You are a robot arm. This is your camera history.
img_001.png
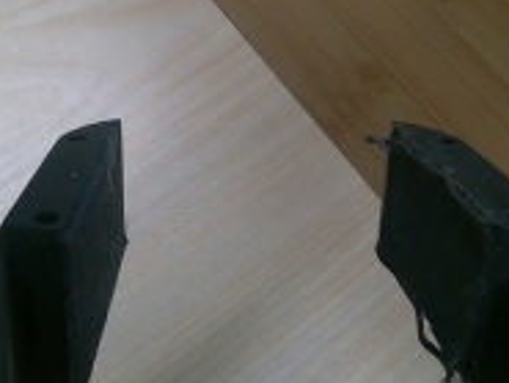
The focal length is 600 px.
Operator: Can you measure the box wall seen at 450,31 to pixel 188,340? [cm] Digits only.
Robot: 8.9
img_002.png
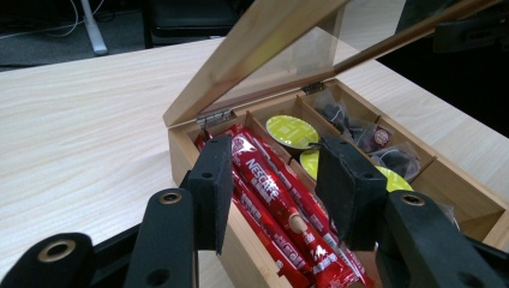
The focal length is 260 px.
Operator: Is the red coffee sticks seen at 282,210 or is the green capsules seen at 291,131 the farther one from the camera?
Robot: green capsules
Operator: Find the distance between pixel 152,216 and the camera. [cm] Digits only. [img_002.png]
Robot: 6.3
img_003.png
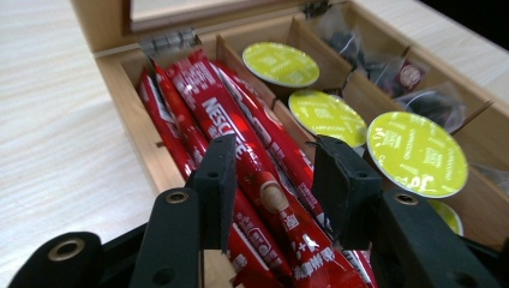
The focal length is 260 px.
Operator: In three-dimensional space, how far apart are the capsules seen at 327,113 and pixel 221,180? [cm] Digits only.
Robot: 10.2
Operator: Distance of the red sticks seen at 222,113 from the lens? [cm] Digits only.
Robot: 13.5
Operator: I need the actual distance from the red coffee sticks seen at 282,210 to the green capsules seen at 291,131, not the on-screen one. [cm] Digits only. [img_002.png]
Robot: 8.8
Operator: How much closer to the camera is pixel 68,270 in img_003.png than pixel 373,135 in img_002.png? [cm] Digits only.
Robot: 23.6
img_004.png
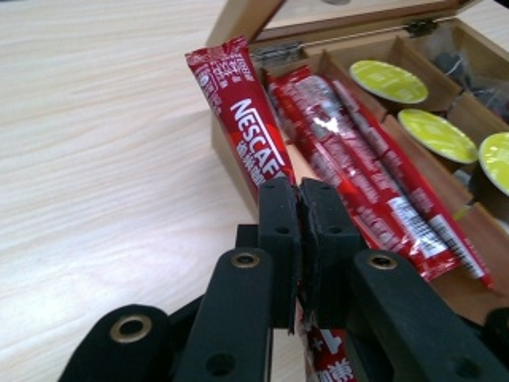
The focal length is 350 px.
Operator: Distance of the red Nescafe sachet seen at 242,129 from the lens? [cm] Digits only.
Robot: 13.3
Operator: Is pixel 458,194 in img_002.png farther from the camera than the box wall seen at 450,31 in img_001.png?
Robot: yes
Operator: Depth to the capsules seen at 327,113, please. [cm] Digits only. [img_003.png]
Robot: 15.6
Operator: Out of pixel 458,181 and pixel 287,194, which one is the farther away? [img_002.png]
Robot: pixel 458,181
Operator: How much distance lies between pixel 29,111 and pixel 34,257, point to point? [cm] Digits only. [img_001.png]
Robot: 9.8
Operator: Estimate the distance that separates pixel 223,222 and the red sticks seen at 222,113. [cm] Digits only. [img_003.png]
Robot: 7.0
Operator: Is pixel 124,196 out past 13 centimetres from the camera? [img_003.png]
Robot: yes
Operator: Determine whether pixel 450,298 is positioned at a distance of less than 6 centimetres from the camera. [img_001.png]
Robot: no
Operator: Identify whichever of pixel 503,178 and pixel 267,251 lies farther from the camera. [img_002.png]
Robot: pixel 503,178
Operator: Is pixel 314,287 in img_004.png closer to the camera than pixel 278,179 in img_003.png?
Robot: yes
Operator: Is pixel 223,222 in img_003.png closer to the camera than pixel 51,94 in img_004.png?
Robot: yes
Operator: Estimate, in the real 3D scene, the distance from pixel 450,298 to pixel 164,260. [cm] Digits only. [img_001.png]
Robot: 8.4
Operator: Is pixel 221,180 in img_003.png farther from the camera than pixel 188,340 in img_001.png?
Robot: no
